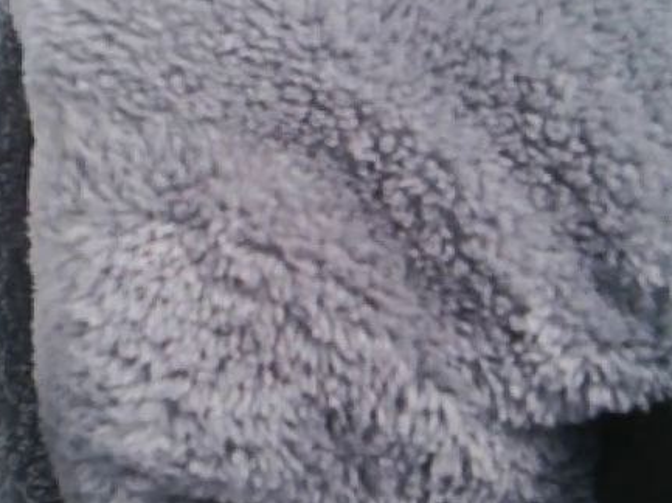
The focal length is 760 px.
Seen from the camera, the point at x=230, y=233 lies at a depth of 4 inches.
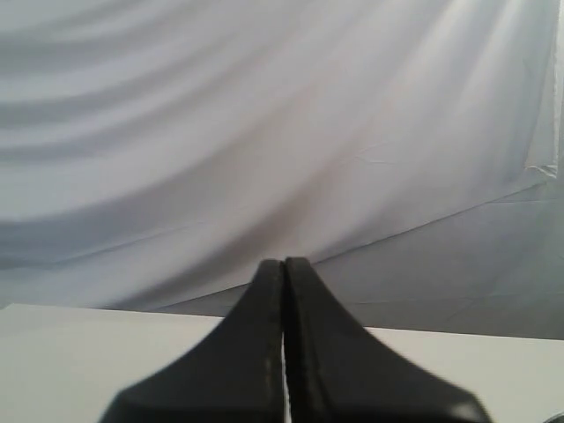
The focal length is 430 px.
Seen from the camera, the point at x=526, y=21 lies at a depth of 37 inches.
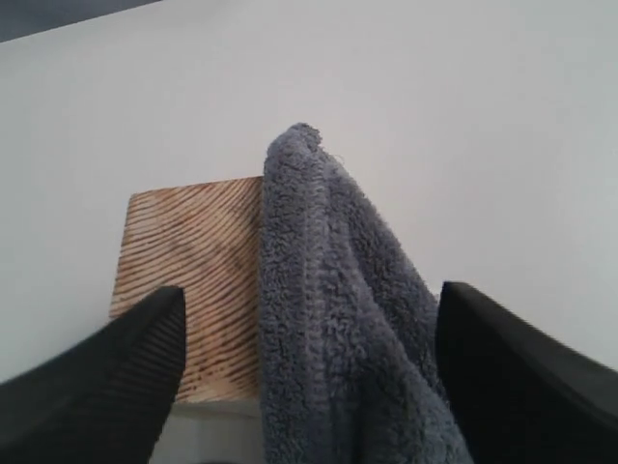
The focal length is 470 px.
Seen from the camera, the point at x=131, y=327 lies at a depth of 4 inches.
